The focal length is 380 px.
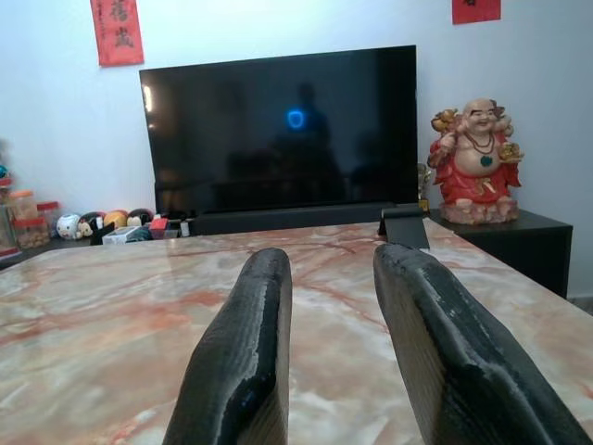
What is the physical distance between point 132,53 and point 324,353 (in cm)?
161.1

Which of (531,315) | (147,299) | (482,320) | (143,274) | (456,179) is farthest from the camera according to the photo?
(456,179)

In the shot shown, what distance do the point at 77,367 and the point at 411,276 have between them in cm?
38.5

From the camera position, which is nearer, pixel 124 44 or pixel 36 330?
pixel 36 330

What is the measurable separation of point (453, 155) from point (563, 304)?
105.8 cm

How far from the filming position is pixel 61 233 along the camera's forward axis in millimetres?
1590

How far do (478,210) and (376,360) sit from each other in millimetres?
1148

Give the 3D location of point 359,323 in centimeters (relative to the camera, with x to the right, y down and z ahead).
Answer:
(6.7, 10.7, 38.7)

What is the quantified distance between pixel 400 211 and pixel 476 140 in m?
0.855

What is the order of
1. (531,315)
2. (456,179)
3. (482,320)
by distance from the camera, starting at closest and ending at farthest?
(482,320), (531,315), (456,179)

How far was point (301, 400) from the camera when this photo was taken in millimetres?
281

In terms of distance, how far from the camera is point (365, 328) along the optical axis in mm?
376

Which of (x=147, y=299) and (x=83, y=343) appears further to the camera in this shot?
(x=147, y=299)

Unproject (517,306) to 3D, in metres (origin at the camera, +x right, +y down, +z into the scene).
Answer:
(0.236, 0.092, 0.397)

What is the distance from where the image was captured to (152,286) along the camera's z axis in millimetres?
554

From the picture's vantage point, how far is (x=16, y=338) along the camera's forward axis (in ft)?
1.415

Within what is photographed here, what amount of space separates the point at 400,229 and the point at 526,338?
0.320 meters

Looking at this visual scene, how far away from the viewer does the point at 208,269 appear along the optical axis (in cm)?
60.8

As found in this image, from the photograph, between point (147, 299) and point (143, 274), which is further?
point (143, 274)

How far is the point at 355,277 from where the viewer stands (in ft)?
1.682

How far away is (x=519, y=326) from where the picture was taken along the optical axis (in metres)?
0.356

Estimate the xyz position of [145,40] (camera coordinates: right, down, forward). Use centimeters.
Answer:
(-61.4, -73.8, 152.6)

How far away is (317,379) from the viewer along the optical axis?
30.5cm
